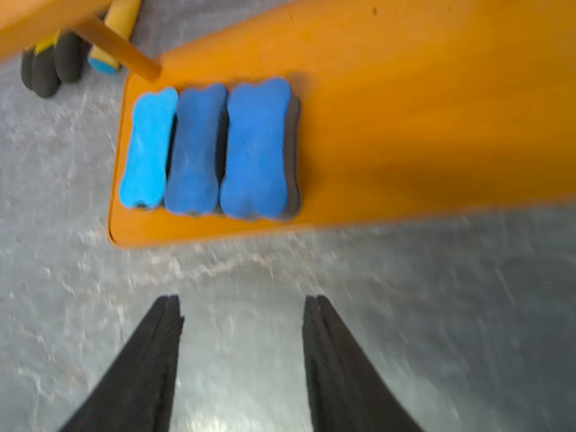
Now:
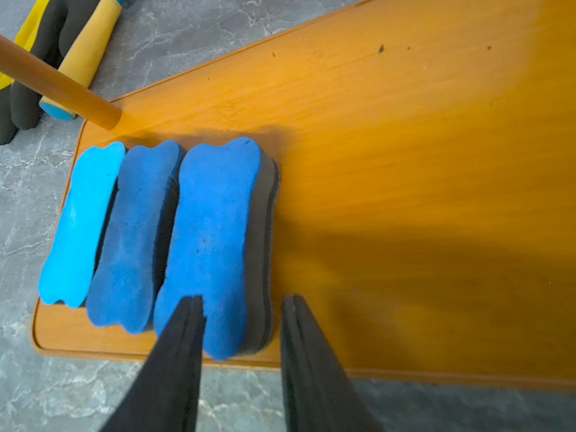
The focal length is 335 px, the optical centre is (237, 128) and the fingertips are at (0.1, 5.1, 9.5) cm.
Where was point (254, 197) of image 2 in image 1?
[287, 117]
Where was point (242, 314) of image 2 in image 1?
[284, 191]
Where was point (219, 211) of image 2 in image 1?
[262, 128]
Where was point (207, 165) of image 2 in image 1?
[250, 98]
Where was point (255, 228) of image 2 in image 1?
[288, 137]
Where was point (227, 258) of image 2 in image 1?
[271, 157]
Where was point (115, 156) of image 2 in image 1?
[170, 98]
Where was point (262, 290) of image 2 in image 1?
[294, 178]
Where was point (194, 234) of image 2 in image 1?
[244, 145]
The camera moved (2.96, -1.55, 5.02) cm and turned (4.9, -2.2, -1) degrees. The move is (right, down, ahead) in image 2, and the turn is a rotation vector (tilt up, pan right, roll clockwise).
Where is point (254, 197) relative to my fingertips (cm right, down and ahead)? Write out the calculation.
Match in image 1: (287, 117)
Lens distortion: small, but non-square pixels can throw off triangulation
Depth by eye ≈ 12.2 cm
Right of the camera = (x − centre x) × depth / focal length = (254 − 237) × 12.2 / 335 = 0.6 cm
Down from the camera = (y − centre y) × depth / focal length = (197 − 128) × 12.2 / 335 = 2.5 cm
Offset = (right, down, depth) − fingertips = (0.6, 2.5, 12.2) − (0.1, 5.1, 9.5) = (0.5, -2.6, 2.7) cm
Between the fingers? no
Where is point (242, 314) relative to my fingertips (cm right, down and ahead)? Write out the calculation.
Match in image 1: (284, 191)
Lens distortion: small, but non-square pixels can throw off triangulation
Depth by eye ≈ 10.2 cm
Right of the camera ≈ 0.2 cm
Down from the camera ≈ 5.3 cm
Offset = (right, down, depth) − fingertips = (0.2, 5.3, 10.2) − (0.1, 5.1, 9.5) = (0.1, 0.2, 0.7) cm
Between the fingers? maybe
